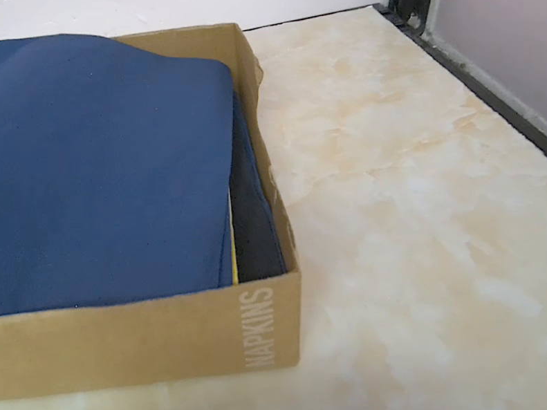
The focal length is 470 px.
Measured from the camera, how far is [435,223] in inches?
10.53

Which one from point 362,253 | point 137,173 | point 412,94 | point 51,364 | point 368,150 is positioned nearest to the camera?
point 51,364

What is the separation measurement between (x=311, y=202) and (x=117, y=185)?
0.388ft

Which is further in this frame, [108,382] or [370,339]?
[370,339]

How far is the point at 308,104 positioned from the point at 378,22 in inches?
5.89

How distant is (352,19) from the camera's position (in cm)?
45.5

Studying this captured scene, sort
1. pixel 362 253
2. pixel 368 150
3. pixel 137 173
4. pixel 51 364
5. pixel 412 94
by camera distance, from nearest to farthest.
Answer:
pixel 51 364 → pixel 137 173 → pixel 362 253 → pixel 368 150 → pixel 412 94

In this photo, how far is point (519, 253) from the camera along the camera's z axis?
0.254 metres

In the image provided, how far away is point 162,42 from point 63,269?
7.79 inches

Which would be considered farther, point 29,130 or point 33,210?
point 29,130

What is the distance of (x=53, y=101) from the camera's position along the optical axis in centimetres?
24.0

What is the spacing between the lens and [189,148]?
23.4 cm

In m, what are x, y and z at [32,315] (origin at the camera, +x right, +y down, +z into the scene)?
(-0.088, 0.037, 0.156)

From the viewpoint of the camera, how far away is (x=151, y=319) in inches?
6.54

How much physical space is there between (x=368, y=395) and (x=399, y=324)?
3.7 centimetres

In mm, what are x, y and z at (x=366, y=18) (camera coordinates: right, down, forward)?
(83, -165, 457)

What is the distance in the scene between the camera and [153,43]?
318 mm

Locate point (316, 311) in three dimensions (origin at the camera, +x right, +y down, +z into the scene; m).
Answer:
(0.018, 0.046, 0.226)

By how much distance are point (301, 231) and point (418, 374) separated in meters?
0.087

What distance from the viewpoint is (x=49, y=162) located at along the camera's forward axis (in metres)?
0.208

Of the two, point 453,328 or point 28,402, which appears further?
point 453,328

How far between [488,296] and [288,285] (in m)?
0.115

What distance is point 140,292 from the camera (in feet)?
0.562
